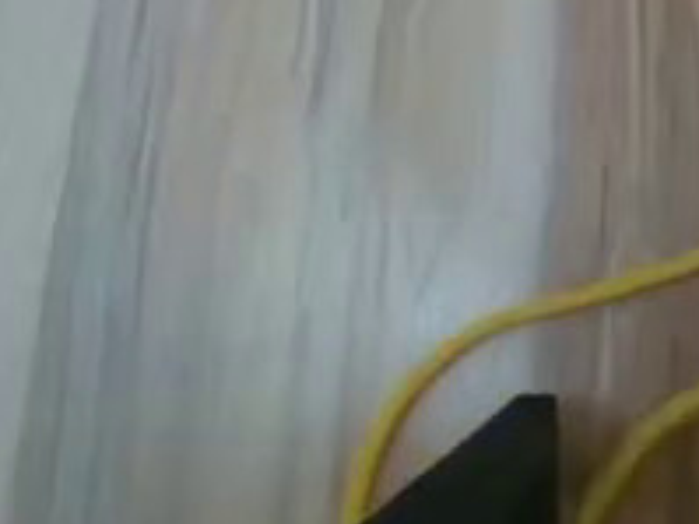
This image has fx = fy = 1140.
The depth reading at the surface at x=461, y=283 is 9.8 cm.
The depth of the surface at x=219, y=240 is 10.5 cm.
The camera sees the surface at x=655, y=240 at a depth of 9.2 cm.
